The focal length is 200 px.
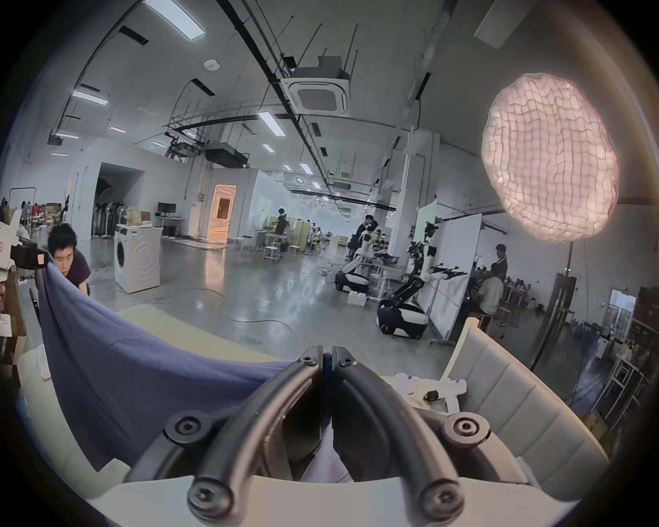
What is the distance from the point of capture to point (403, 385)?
2.072ft

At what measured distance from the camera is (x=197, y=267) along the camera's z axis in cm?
342.1

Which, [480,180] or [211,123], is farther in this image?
[480,180]

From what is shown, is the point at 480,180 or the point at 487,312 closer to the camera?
the point at 487,312

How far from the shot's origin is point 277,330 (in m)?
2.022

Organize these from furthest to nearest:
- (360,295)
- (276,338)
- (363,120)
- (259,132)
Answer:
(259,132) → (363,120) → (360,295) → (276,338)

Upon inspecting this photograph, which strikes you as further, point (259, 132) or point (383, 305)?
point (259, 132)

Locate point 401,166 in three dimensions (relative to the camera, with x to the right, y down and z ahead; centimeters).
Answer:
(245.0, -333.3, 584.8)

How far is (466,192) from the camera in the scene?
5.370 m

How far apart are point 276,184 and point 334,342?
6.597 meters

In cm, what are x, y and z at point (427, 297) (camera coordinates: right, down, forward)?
(179.4, 63.1, 327.2)

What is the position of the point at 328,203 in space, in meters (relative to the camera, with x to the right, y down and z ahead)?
(-0.052, -2.188, 6.924)

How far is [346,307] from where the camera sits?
10.322 ft

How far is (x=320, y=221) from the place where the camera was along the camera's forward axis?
7.029 m

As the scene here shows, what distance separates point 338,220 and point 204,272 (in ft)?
16.059

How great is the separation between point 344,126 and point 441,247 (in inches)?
196.35

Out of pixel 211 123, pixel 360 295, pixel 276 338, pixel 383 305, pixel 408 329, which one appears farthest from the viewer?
pixel 211 123

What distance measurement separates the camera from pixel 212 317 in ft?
6.185

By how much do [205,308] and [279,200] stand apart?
574.6cm

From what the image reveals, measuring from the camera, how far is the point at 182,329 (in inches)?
33.81

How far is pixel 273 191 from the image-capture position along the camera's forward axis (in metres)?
6.996

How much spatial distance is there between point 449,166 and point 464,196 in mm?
1154

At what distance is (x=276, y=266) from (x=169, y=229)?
4.426 metres
